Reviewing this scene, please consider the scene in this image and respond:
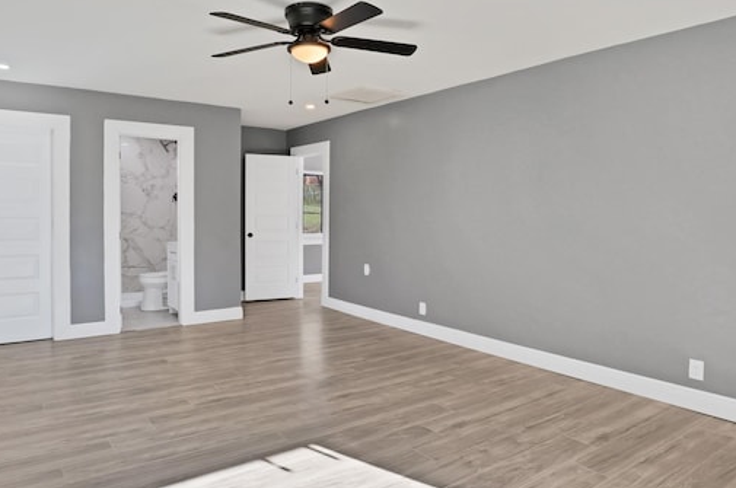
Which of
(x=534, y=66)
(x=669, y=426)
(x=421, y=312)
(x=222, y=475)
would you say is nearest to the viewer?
(x=222, y=475)

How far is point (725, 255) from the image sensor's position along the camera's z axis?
342cm

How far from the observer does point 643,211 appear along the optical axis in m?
3.79

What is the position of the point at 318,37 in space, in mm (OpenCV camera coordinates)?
(-295, -1225, 2997)

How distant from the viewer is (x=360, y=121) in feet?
21.0

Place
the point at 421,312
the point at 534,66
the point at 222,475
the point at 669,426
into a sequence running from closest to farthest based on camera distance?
the point at 222,475 < the point at 669,426 < the point at 534,66 < the point at 421,312

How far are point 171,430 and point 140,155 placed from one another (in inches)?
212

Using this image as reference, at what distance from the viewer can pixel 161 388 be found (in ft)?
12.4

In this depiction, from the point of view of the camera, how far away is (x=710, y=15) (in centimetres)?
327

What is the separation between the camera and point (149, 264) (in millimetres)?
7493

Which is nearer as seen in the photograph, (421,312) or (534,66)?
(534,66)

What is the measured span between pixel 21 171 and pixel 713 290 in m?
5.88

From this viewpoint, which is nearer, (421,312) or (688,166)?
(688,166)

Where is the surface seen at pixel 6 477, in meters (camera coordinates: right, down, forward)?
(-1.76, 1.13, 2.47)

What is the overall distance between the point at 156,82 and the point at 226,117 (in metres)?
1.27

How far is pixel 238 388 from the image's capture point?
3.81m

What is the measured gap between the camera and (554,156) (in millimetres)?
4335

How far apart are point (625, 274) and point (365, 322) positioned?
3.07m

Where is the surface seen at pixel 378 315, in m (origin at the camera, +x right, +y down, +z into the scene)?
(0.11, 0.85, 6.22)

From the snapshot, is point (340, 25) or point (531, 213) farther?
point (531, 213)

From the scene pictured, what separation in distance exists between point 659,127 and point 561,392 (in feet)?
6.56

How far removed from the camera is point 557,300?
14.3 feet

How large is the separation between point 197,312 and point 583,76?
4609mm
